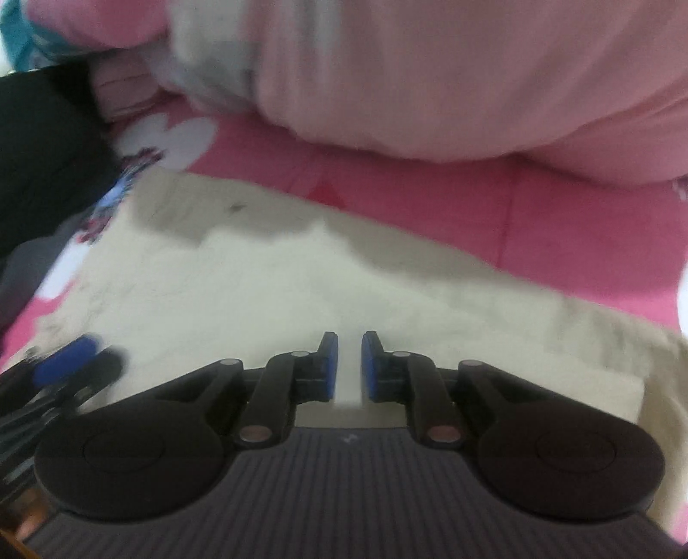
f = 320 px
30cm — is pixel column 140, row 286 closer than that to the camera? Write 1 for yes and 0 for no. 1
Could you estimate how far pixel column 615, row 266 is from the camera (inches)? About 6in from the camera.
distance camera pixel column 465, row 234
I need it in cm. Somewhere near 17cm.
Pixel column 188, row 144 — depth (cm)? Roughly 27cm.
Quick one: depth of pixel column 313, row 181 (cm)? About 21cm from the camera.
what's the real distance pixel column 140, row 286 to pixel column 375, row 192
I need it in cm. 17cm or so.
